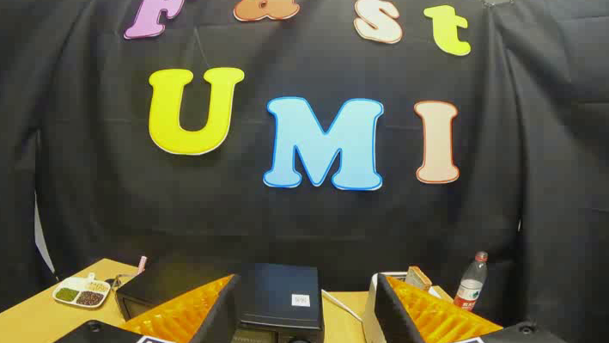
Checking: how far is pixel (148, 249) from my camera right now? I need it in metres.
In this image, the depth of pixel (148, 249) is roughly 0.786m.
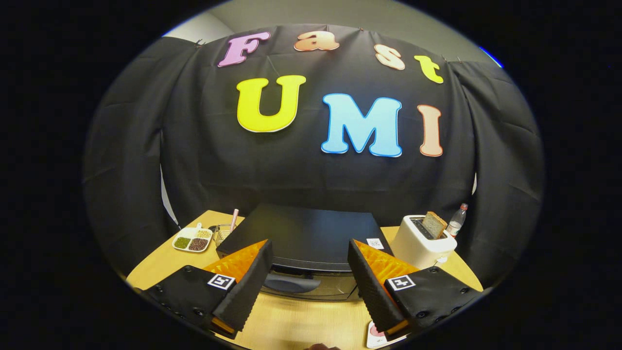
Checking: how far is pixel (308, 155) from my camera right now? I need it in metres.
In this image, the depth of pixel (308, 155) is roughly 0.662m.
